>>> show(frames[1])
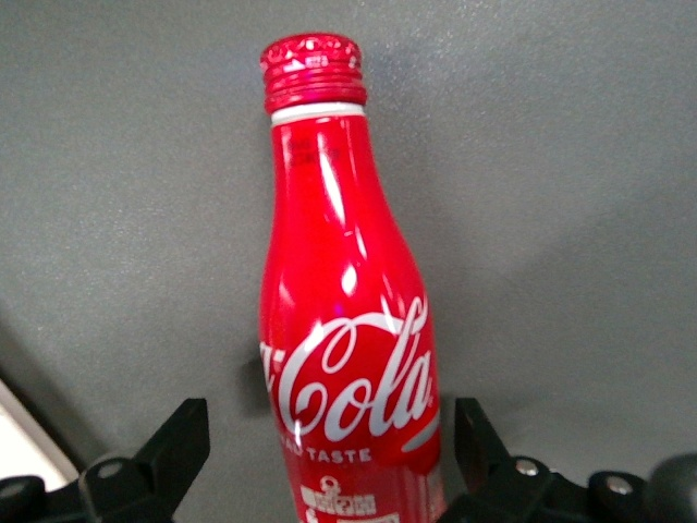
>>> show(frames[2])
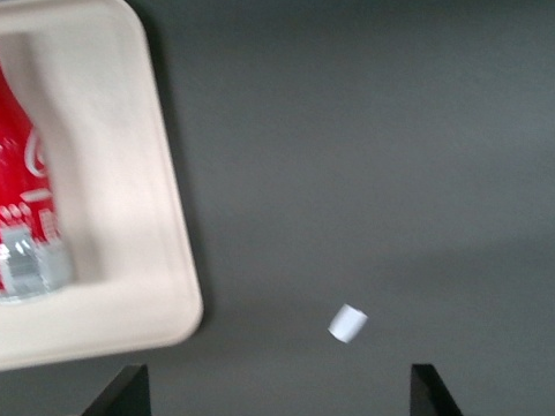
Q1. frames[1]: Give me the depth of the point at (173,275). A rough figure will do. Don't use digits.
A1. Fifteen centimetres

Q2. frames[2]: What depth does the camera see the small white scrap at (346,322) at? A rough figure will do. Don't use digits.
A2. Thirty-six centimetres

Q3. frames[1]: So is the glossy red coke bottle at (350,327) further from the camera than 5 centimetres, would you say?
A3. Yep

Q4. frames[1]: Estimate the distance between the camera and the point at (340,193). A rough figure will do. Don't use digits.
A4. Eleven centimetres

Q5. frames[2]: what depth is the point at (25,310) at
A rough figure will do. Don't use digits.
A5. Thirty-six centimetres

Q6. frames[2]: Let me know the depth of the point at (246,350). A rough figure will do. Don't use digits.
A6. Thirty-seven centimetres

